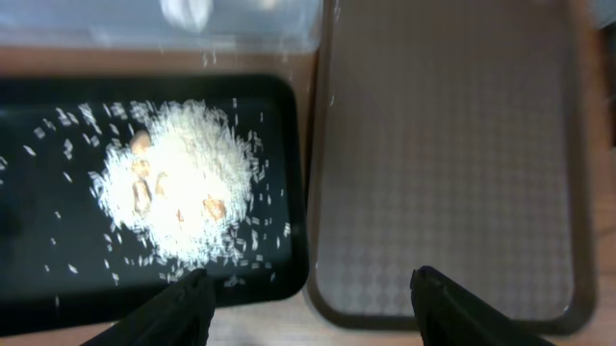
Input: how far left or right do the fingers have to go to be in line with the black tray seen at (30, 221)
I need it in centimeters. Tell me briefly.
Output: That's 22.9 centimeters to the left.
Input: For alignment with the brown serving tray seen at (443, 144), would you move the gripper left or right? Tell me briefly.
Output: For the brown serving tray seen at (443, 144), it's right.
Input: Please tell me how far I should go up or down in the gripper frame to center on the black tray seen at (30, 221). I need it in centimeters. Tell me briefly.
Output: Move the gripper 7.4 centimeters down.
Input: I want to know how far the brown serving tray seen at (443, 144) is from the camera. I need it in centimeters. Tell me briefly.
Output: About 32.4 centimeters from the camera.
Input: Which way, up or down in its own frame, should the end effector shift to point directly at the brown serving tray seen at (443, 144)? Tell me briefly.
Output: Shift down.
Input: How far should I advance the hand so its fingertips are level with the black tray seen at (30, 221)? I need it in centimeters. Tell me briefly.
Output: That'd be 13.8 centimeters.
